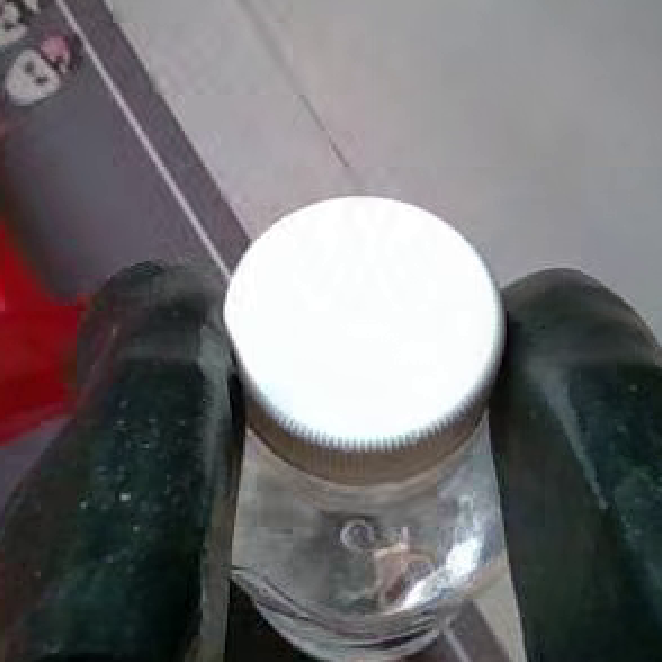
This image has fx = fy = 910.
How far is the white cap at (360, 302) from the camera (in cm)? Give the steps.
Actual size ≈ 2.9 cm
Endpoints: (334, 201), (406, 476)
Size in the image = √((406 − 334)² + (476 − 201)²) = 284 px
Depth = focal length × actual size / size in the image = 910 × 2.9 / 284 = 9.3 cm
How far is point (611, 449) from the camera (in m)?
0.07
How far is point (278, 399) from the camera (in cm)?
8.2
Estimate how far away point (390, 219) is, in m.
0.09
